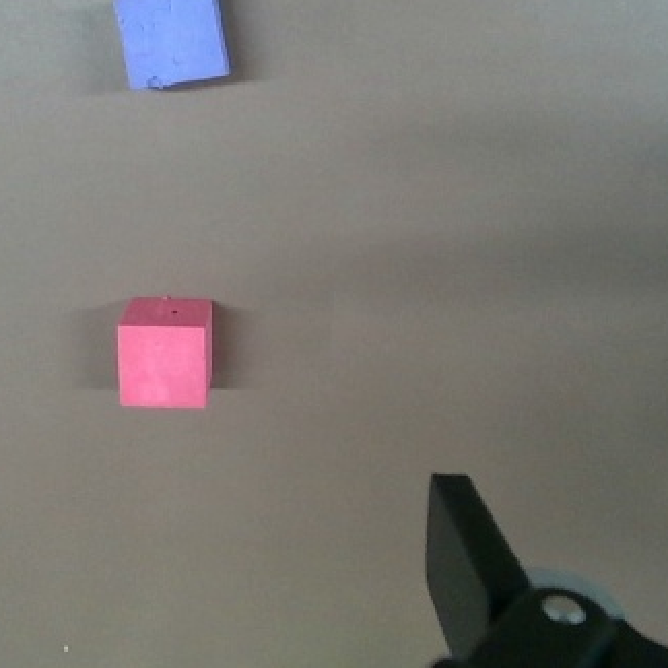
Prompt: What tool-frame translation puts the tip on the purple-blue block near (x=170, y=27) in mm? Roughly is fine.
Response: left by 36, up by 150, forward by 345

Prompt: How far to go forward till I'm level with the red-pink block near (x=165, y=332) in mm? Roughly is fine.
Response: 369

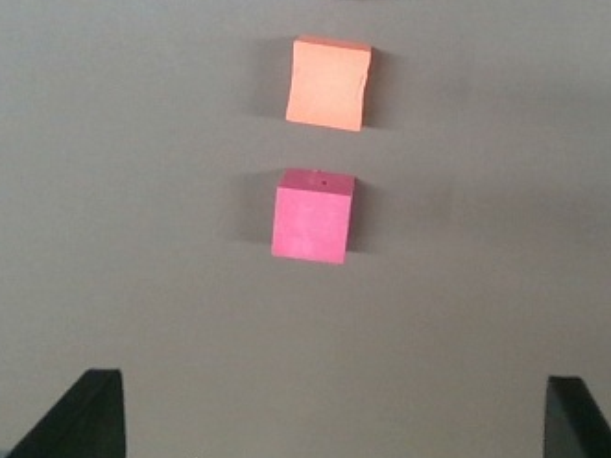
Prompt: What tool-frame translation puts the tip on the orange block near (x=331, y=69) in mm? Roughly is fine.
Response: left by 28, up by 87, forward by 399

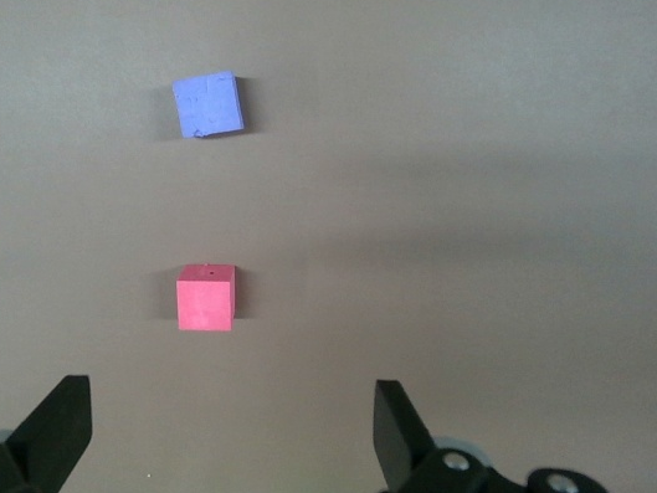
Prompt: What tool-frame translation puts the tip on the purple-blue block near (x=208, y=104) in mm? Roughly is fine.
Response: left by 47, up by 155, forward by 341

